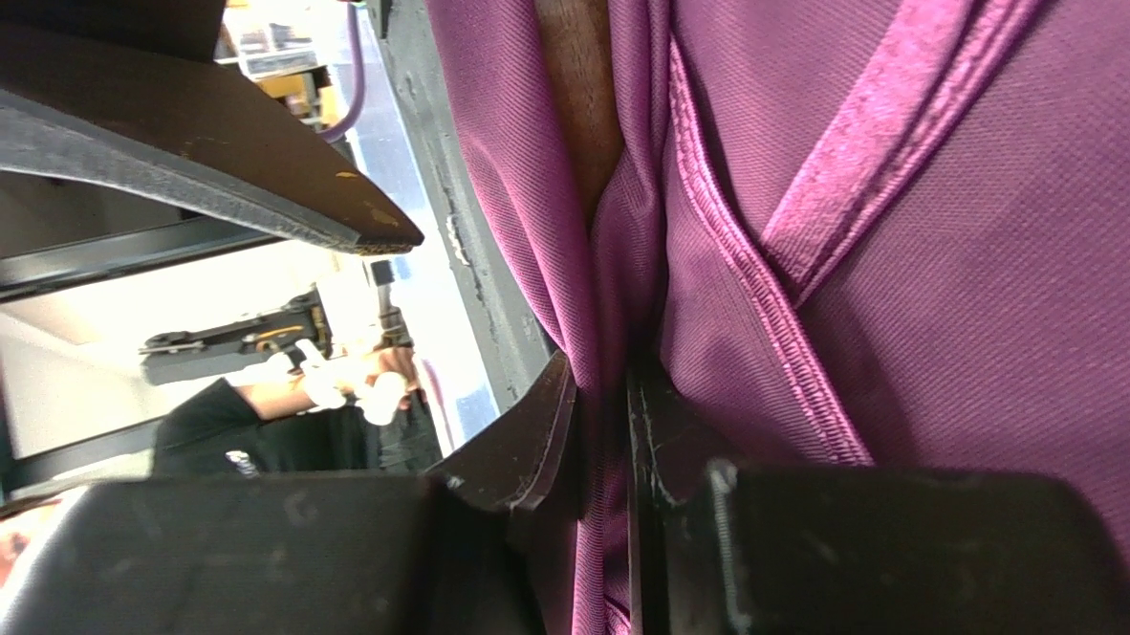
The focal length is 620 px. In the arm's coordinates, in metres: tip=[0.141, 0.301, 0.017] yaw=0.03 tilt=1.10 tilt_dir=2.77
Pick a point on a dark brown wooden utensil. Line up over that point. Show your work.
Dark brown wooden utensil: pixel (574, 76)
Spot straight below the gripper: (643, 345)
Offset right in the image ≈ 0.009 m (measured parallel to the ground, though from here the point appears left of the landing spot)
Offset up in the image ≈ 0.069 m
Image right, in the arm's axes = (cos(yaw), sin(yaw)) = (cos(0.03), sin(0.03)) = (1.000, 0.030)
Image up, in the arm's axes = (-sin(yaw), cos(yaw)) = (-0.030, 1.000)
Move = offset right × image right + offset up × image up = 0.009 × (1.000, 0.030) + 0.069 × (-0.030, 1.000) = (0.007, 0.069) m
Target = tip + move = (0.141, 0.301) + (0.007, 0.069) = (0.148, 0.370) m
Length of the move = √(0.007² + 0.069²) = 0.069 m
Lined up before the move (within 0.02 m)? 0.069 ≥ 0.02, so no
